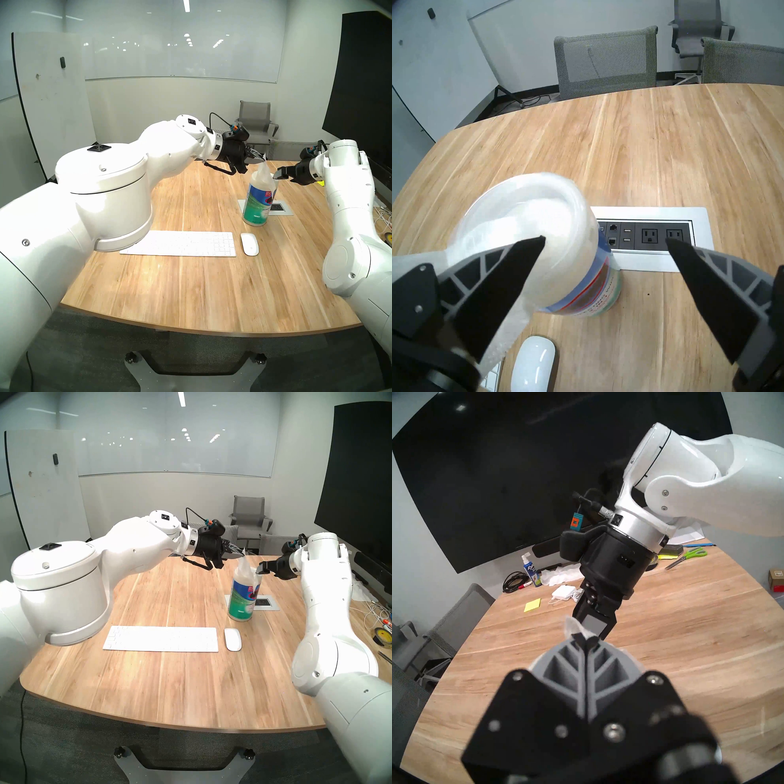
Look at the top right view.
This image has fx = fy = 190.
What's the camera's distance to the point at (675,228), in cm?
32.4 centimeters
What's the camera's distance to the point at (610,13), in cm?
160.0 centimeters
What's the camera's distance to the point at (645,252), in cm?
31.3 centimeters
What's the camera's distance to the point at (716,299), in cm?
6.3 centimeters
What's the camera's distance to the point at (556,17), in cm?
171.1 centimeters
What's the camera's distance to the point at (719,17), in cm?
127.1 centimeters
